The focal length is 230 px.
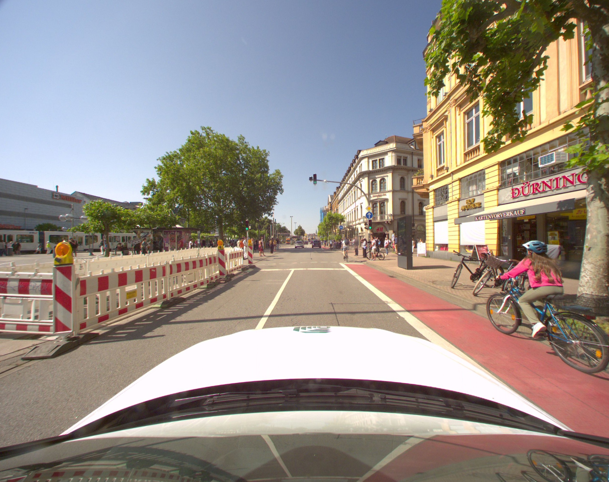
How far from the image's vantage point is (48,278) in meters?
3.90

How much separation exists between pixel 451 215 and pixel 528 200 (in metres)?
5.36

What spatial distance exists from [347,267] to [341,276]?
3.34 m

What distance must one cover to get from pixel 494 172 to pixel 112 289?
15.4m

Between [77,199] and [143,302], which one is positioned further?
[77,199]

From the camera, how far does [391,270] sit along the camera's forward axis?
10.7 m

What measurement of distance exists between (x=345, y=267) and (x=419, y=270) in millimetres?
3710

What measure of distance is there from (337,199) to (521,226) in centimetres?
6641

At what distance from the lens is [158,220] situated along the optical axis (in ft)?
65.1

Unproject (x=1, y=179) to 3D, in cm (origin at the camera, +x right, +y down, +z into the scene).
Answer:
(-7562, -1449, 5599)

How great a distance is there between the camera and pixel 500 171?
11.2 meters

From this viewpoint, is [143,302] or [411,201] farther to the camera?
[411,201]

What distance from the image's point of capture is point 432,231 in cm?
1716

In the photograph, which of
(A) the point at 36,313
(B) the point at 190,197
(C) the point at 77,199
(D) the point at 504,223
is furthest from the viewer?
(C) the point at 77,199

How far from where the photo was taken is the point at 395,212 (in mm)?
36466

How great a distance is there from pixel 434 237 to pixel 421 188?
4.17 m

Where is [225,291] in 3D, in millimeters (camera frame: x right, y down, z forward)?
(-2608, 1592, 7105)

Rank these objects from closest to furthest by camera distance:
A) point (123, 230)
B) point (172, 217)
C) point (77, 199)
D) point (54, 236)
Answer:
1. point (172, 217)
2. point (123, 230)
3. point (54, 236)
4. point (77, 199)

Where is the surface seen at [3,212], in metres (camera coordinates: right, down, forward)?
(-65.31, -5.63, 48.69)

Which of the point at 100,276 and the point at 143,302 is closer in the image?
the point at 100,276

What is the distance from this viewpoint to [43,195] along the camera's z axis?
56.7 m

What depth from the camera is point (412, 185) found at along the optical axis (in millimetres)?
18722

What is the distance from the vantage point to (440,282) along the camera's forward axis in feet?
25.3
